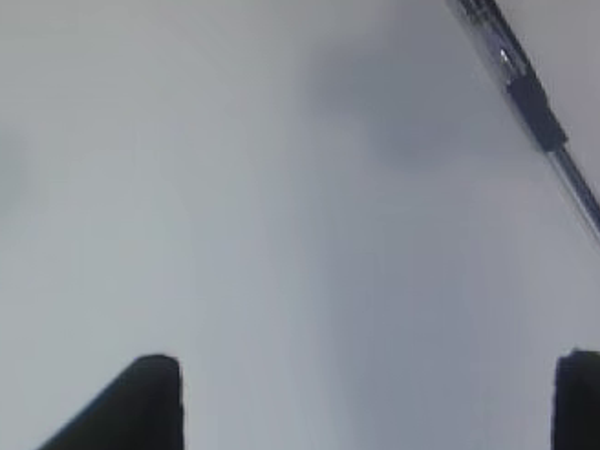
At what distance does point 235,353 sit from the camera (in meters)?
0.321

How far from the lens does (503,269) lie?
0.333 metres

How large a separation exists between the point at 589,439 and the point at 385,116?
0.242 m

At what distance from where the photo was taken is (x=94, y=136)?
1.064ft

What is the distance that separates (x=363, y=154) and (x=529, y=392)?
107 millimetres

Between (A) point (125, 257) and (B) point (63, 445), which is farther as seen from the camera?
(A) point (125, 257)

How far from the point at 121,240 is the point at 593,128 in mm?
182

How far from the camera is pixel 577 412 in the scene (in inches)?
4.17

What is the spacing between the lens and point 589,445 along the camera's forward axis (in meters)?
0.102

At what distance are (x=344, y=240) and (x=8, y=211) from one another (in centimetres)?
11.8

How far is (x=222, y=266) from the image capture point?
0.324 metres

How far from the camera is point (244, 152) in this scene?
1.077 feet

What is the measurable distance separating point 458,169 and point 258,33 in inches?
3.55

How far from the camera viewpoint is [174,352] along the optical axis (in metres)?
0.319

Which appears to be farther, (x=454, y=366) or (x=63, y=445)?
(x=454, y=366)

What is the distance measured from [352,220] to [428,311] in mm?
44

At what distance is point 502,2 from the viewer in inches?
13.51

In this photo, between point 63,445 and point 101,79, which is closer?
point 63,445

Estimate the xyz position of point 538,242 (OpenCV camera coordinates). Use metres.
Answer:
(0.090, 0.007, 0.335)

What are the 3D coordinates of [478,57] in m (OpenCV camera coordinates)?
(0.069, -0.064, 0.340)

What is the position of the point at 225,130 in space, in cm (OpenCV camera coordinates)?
(-2.7, -3.4, 32.9)
